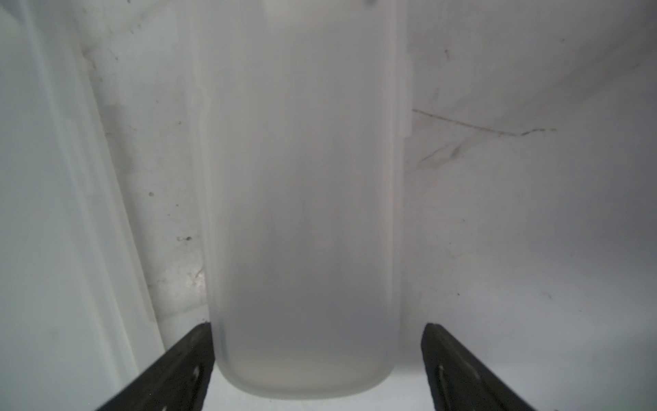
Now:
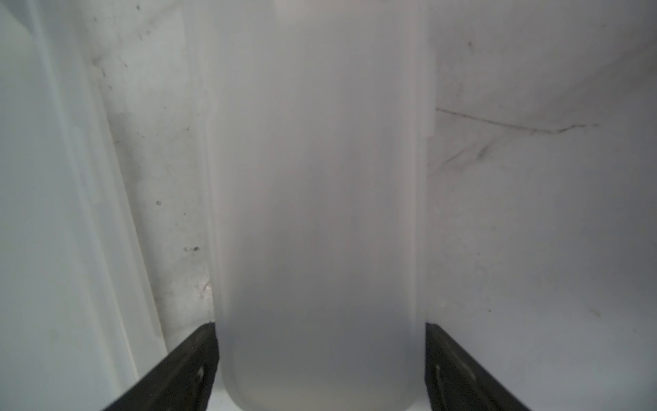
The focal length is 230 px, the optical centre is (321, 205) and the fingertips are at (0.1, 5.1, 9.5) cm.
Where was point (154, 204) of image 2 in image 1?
[146, 195]
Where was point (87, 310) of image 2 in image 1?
[83, 299]
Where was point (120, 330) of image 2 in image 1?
[116, 318]
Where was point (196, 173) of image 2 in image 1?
[188, 166]
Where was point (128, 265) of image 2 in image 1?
[122, 255]
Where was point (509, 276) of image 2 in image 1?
[476, 263]
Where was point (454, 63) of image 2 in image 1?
[431, 69]
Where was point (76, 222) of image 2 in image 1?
[69, 212]
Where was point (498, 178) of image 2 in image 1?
[468, 175]
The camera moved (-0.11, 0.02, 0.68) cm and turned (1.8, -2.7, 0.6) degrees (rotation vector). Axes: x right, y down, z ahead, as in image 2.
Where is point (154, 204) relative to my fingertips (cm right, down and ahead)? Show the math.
Same point in image 1: (146, 195)
Lens distortion: small
With the camera's turn undone = (146, 195) rotated by (-1.8, 2.7, -0.6) degrees = (163, 204)
Disparity in x = 163 - 154 = 9 px, too small to triangulate
Depth by eye ≈ 9.6 cm
Right of the camera = (x - centre x) · depth / focal length = (154 - 321) · 9.6 / 230 = -7.0 cm
Down from the camera = (y - centre y) · depth / focal length = (204 - 205) · 9.6 / 230 = 0.0 cm
From the fingertips = (right, down, depth) - fingertips = (-7.0, 0.0, 9.6) - (0.1, 5.1, 9.5) = (-7.1, -5.1, 0.1) cm
Between the fingers? no
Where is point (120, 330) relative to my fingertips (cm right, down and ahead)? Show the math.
Same point in image 1: (116, 318)
Lens distortion: small, but non-square pixels can throw off triangulation
Depth by eye ≈ 10.3 cm
Right of the camera ≈ -9.0 cm
Down from the camera ≈ 5.2 cm
From the fingertips = (right, down, depth) - fingertips = (-9.0, 5.2, 10.3) - (0.1, 5.1, 9.5) = (-9.1, 0.1, 0.8) cm
Between the fingers? no
